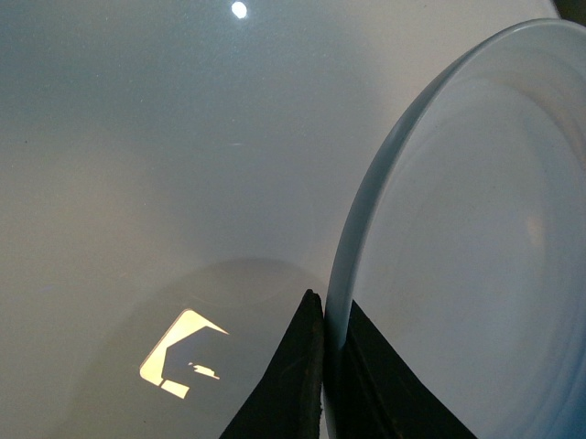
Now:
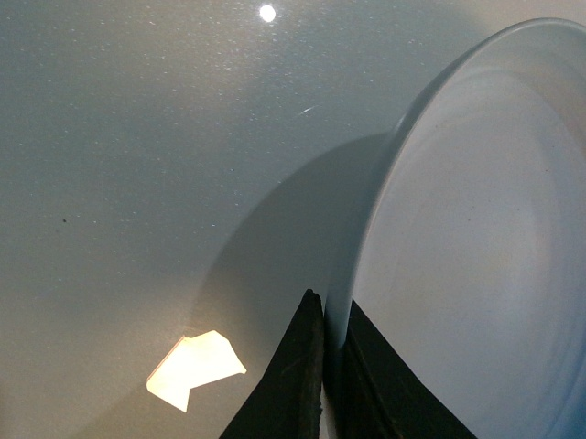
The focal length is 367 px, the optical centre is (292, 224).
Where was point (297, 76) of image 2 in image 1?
[170, 54]
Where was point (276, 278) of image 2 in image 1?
[162, 182]
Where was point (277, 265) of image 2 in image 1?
[163, 174]
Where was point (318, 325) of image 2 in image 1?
on the gripper
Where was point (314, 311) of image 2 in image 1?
on the gripper
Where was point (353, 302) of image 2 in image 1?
on the gripper
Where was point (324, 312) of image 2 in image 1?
on the gripper
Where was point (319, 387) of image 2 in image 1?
on the gripper
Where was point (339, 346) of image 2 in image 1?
on the gripper
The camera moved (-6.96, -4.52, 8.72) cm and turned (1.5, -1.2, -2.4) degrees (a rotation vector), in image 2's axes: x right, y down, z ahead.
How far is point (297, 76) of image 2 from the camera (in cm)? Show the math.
Same point in image 1: (170, 54)
Lens distortion: small
Without the rotation = (170, 54) rotated by (-1.5, 1.2, 2.4) degrees = (187, 62)
Shift in x = 187 - 297 = -110 px
Pixels from centre = 187 - 292 = -105 px
Depth = (focal length * move right - pixels from centre * move ahead) / shift = (367 * (-6.96) - (-105) * 8.72) / (-110) = (-2554.32 - (-915.6)) / (-110) = -1638.72 / (-110) = 14.9 cm
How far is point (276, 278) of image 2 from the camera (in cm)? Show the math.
Same point in image 1: (162, 182)
Lens distortion: small
Without the rotation = (162, 182) rotated by (-1.5, 1.2, 2.4) degrees = (173, 187)
Shift in x = 173 - 276 = -103 px
Pixels from centre = 173 - 292 = -119 px
Depth = (focal length * move right - pixels from centre * move ahead) / shift = (367 * (-6.96) - (-119) * 8.72) / (-103) = (-2554.32 - (-1037.68)) / (-103) = -1516.64 / (-103) = 14.7 cm
